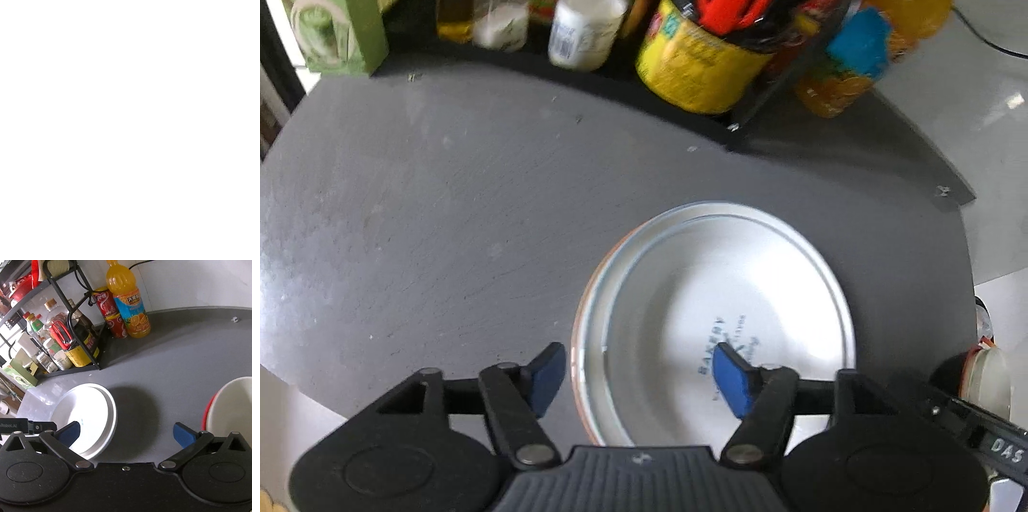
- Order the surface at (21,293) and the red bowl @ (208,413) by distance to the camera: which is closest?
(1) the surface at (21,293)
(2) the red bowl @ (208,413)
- (2) the red bowl @ (208,413)
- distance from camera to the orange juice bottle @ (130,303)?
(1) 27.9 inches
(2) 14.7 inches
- (2) 14.7 inches
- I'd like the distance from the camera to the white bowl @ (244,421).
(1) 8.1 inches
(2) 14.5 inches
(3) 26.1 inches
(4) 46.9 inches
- (1) 8.1 inches
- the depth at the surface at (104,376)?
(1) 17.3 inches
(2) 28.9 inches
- (1) 17.3 inches
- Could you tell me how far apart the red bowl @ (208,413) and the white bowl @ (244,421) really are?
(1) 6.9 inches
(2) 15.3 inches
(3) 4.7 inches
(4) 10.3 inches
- (3) 4.7 inches
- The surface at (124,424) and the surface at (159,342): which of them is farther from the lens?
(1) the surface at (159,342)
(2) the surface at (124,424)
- (1) the surface at (159,342)
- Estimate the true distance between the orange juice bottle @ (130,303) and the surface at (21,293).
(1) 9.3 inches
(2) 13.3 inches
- (2) 13.3 inches
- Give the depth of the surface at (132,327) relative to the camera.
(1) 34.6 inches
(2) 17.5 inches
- (2) 17.5 inches
